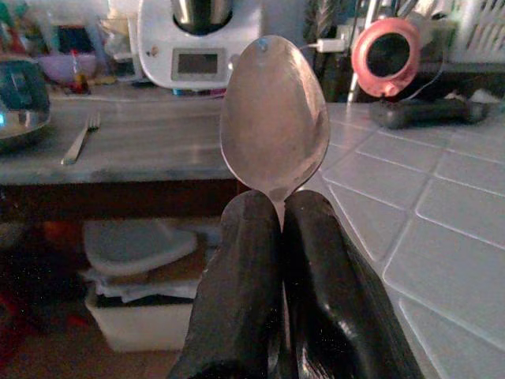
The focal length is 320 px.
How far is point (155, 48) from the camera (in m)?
0.698
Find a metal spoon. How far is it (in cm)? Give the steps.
Position in the image: (274, 114)
Opposite edges: (237, 178), (308, 66)
Apparent size = sqrt((308 - 237)^2 + (178 - 66)^2) = 133 px
True size ≈ 5.0 cm
Distance from the camera = focal length * true size / apparent size = 320 * 5.0 / 133 = 12.0 cm
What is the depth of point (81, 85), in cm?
82.0
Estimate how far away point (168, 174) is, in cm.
39.5
